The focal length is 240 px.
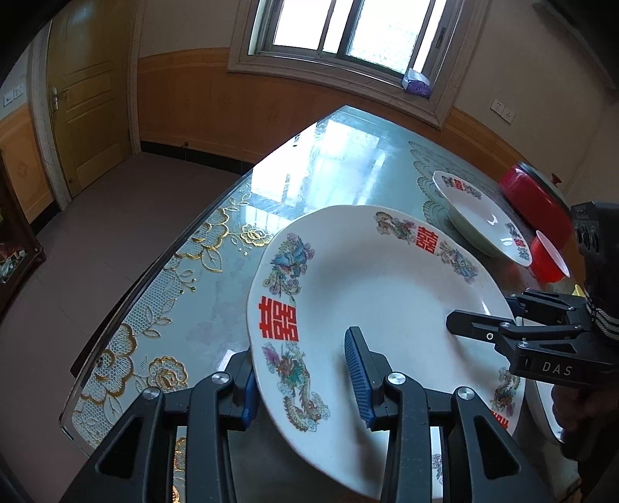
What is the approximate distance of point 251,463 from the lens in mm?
86

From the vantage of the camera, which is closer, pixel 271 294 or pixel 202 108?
pixel 271 294

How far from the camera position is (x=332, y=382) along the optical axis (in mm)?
110

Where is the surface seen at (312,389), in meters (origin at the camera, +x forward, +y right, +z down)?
(0.098, 0.002, 0.054)

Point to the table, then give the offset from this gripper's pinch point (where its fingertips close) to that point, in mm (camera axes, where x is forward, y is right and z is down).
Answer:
(217, 271), offset (23, -61, -34)

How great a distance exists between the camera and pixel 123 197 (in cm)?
134.4

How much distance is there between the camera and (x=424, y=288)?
17.9 cm

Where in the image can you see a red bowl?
[549, 259]

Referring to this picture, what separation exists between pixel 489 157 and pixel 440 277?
1.499 meters

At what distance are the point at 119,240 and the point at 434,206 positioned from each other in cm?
157.3

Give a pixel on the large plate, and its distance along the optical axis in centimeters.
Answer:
(387,329), 15.0 centimeters

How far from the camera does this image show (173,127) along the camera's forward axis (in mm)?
1534

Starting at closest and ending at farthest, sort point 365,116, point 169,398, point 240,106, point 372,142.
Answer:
point 169,398 → point 372,142 → point 365,116 → point 240,106

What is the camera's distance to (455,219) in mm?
259

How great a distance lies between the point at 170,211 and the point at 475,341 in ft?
5.401

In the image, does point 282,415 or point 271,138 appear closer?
point 282,415

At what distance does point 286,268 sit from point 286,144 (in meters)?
0.260

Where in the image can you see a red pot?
(538, 197)

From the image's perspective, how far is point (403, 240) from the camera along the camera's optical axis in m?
0.188

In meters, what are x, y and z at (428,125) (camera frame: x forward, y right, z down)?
(1.067, 0.705, -0.844)

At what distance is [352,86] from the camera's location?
1046mm
